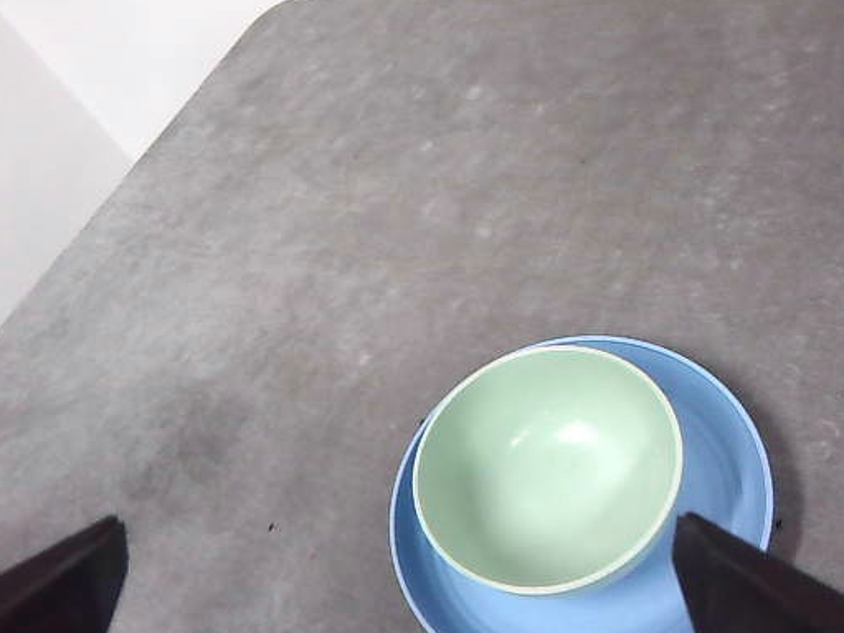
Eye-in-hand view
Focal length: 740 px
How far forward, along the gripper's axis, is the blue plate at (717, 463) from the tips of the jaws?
23.3 centimetres.
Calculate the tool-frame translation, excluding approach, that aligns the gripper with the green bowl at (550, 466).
Right by 8.6 centimetres and down by 14.0 centimetres.
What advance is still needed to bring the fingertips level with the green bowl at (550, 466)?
27.2 centimetres.
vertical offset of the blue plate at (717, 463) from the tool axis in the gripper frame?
Down by 11.6 centimetres.
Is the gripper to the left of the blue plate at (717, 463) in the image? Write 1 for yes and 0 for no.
1
